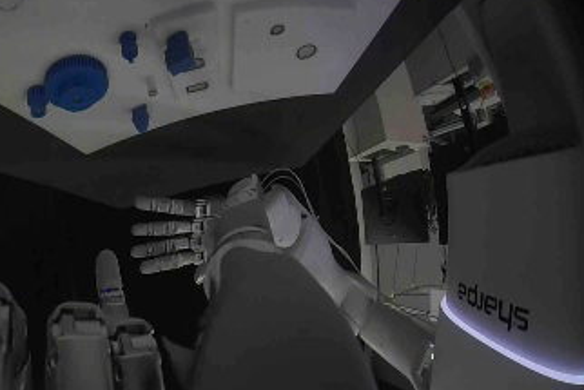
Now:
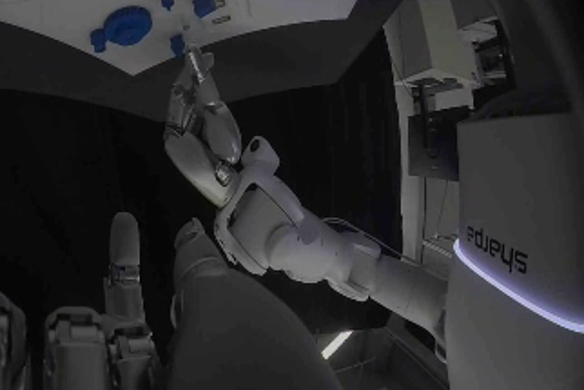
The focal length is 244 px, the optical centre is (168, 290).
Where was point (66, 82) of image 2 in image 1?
[4, 155]
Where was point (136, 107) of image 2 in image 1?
[92, 192]
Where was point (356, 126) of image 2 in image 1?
[316, 205]
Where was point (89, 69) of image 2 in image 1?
[32, 142]
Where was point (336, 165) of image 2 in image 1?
hidden
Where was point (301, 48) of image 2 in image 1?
[279, 128]
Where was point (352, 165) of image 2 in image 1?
hidden
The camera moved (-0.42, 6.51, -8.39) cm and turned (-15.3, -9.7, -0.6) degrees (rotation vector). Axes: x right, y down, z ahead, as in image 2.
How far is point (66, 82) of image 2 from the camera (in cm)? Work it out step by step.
In image 1: (4, 155)
Lens distortion: too large to triangulate
Estimated depth ≈ 35.0 cm
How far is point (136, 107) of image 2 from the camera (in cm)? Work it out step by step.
In image 1: (92, 192)
Lens distortion: too large to triangulate
Estimated depth ≈ 60.1 cm
